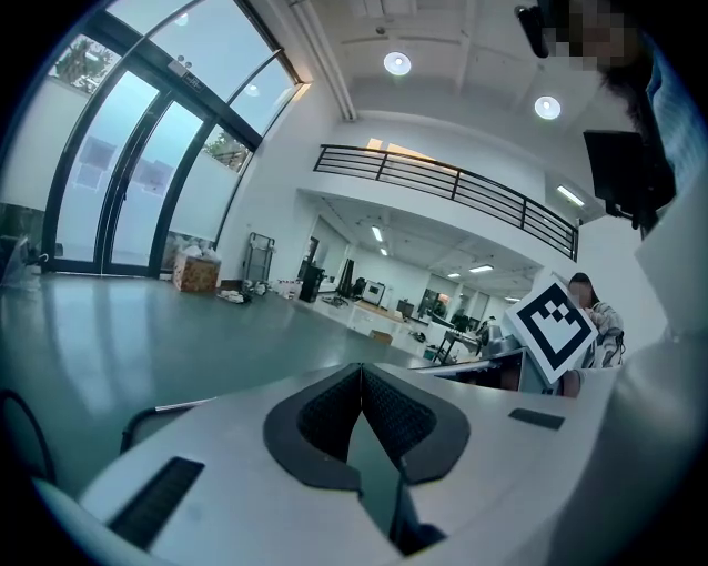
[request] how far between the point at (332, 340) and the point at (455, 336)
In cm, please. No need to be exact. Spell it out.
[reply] two hundred eight centimetres
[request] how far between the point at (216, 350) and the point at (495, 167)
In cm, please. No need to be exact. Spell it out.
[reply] five hundred six centimetres
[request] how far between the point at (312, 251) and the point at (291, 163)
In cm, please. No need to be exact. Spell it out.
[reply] two hundred seventy-eight centimetres
